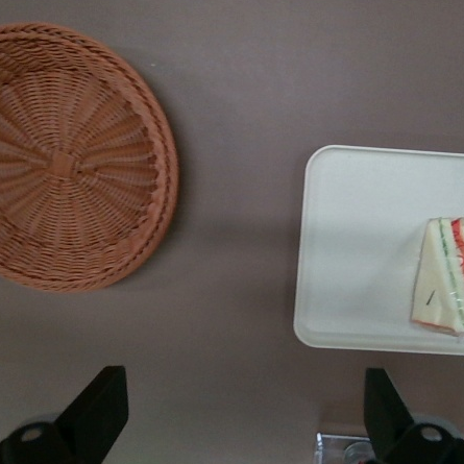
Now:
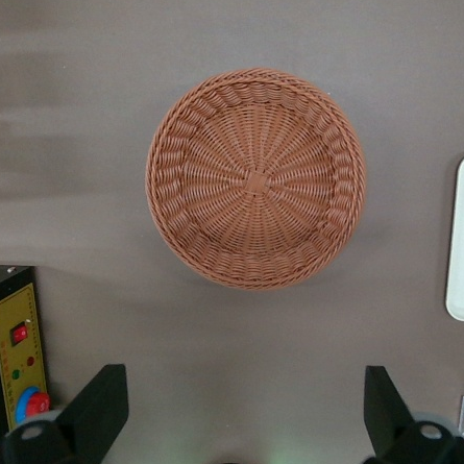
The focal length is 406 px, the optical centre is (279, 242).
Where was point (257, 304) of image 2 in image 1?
[76, 308]
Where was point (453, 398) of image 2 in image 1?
[307, 435]
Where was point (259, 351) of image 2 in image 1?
[81, 362]
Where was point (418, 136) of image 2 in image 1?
[260, 123]
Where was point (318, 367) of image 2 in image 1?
[150, 386]
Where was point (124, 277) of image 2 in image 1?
out of view
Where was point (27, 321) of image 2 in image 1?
out of view
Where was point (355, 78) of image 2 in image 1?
[183, 49]
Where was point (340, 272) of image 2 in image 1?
[171, 278]
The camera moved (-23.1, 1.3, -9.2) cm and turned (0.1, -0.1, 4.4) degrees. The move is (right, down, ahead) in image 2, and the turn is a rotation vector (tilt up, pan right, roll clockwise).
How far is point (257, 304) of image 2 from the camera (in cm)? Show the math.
In image 1: (76, 308)
Lens distortion: small
With the camera's turn undone = (76, 308) rotated by (-0.1, 0.1, -4.4) degrees = (83, 324)
Parallax in x = 83 - 257 = -174 px
Pixels from centre = 83 - 279 = -196 px
Depth = (focal length × move right - pixels from centre × move ahead) / parallax = (406 × (-23.1) - (-196) × (-9.2)) / (-174) = (-9378.6 - 1803.2) / (-174) = -11181.8 / (-174) = 64.3 cm
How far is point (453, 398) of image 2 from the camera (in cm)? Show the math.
In image 1: (307, 435)
Lens distortion: small
With the camera's turn undone = (307, 435) rotated by (-0.1, 0.1, -4.4) degrees = (323, 433)
Parallax in x = 323 - 453 = -130 px
Pixels from centre = 323 - 279 = 44 px
Depth = (focal length × move right - pixels from centre × move ahead) / parallax = (406 × (-23.1) - 44 × (-9.2)) / (-130) = (-9378.6 - (-404.8)) / (-130) = -8973.8 / (-130) = 69.0 cm
